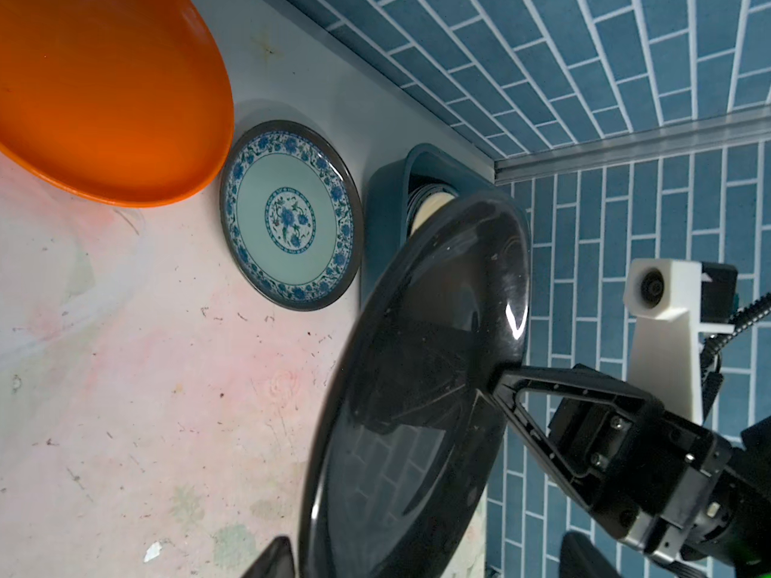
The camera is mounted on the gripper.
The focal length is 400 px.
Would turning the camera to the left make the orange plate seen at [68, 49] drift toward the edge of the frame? no
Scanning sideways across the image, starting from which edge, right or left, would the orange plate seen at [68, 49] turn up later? right
